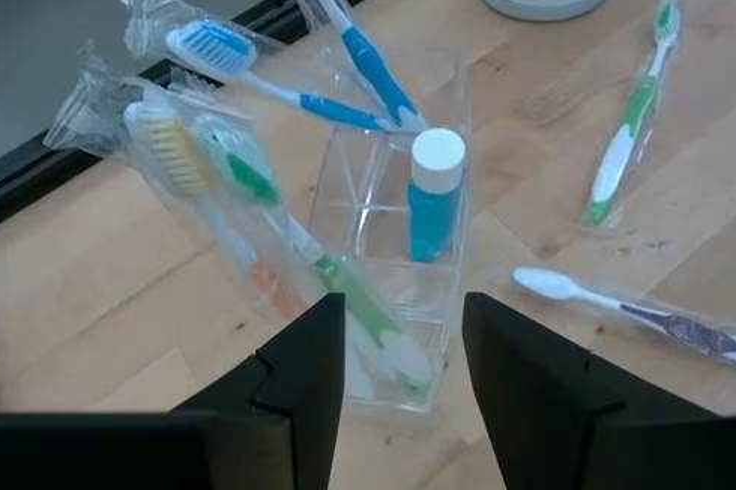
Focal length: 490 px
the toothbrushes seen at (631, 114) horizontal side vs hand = Right.
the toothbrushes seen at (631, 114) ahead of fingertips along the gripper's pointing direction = 21 centimeters.
